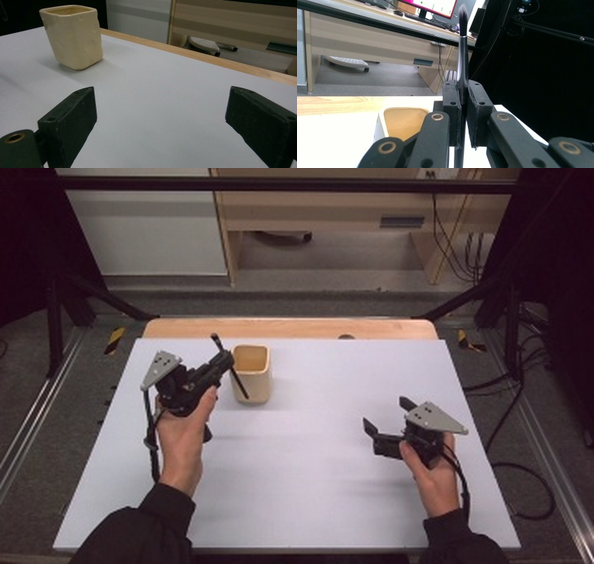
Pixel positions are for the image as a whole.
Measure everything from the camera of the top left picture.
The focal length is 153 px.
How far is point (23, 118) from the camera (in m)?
0.213
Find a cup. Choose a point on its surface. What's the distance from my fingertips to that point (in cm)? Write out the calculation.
Where the fingertips would meet: pixel (160, 95), depth ≈ 11.2 cm
Cup: pixel (73, 35), depth ≈ 26.7 cm
Forward = object depth − fingertip depth = 26.7 − 11.2 = 15.5 cm
Right of the fingertips ≈ -14.1 cm
Down from the fingertips ≈ -9.5 cm
Straight-line distance = √(forward² + right² + down²) = √(15.5² + (-14.1)² + (-9.5)²) = 23.0 cm
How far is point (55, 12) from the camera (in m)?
0.297
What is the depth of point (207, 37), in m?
1.346
